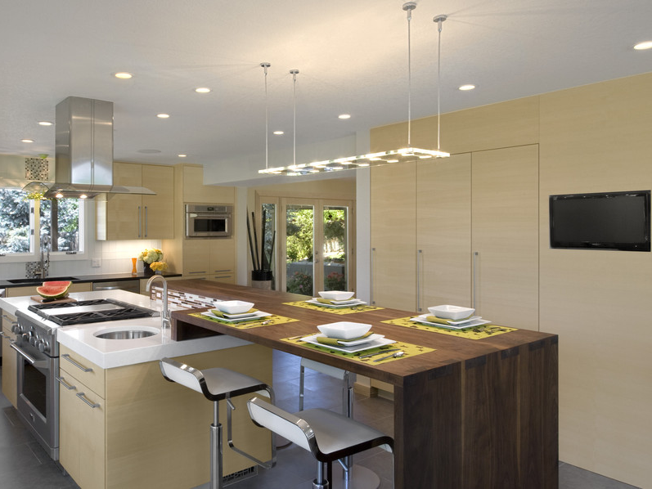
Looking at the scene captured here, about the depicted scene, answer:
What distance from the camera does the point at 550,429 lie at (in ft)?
7.51

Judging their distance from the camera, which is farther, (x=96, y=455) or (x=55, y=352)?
(x=55, y=352)

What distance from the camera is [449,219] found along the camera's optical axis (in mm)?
4216

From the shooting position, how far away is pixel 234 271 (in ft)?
24.8

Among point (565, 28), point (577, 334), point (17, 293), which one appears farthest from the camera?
point (17, 293)

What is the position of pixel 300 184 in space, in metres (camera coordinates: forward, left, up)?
(8.55, 0.44, 1.02)

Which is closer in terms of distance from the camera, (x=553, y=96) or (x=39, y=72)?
(x=39, y=72)

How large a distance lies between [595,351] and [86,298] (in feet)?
13.2

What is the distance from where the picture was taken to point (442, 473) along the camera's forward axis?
1.77 meters

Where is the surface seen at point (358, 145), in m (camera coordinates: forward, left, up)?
(4.95, -0.31, 0.97)

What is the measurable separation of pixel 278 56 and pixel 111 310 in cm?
229

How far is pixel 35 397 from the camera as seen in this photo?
341cm

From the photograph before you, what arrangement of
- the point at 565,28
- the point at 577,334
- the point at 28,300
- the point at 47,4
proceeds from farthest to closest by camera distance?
the point at 28,300 > the point at 577,334 > the point at 565,28 > the point at 47,4

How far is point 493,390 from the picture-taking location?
199 cm

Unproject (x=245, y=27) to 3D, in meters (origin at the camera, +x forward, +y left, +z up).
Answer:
(2.37, 0.38, 1.02)

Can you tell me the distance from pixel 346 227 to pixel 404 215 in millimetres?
4887

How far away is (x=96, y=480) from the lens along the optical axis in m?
2.61

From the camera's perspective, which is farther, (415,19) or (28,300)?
(28,300)

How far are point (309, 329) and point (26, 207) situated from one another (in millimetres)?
5572

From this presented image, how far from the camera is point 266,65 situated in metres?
2.92

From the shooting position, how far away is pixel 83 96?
349 centimetres

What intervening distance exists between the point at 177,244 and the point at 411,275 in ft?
12.7

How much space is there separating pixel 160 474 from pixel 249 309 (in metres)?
1.03
